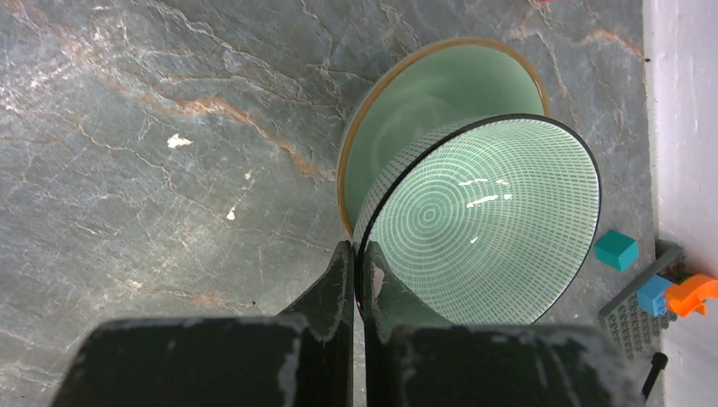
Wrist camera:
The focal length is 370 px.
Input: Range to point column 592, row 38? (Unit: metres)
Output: 0.263m
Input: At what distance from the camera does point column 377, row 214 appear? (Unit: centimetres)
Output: 12.2cm
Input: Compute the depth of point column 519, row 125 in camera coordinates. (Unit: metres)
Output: 0.140m
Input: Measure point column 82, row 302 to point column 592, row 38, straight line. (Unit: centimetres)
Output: 36.5cm
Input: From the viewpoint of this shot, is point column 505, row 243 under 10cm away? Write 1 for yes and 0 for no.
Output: 0
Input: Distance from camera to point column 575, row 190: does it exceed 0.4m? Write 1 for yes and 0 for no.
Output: 0
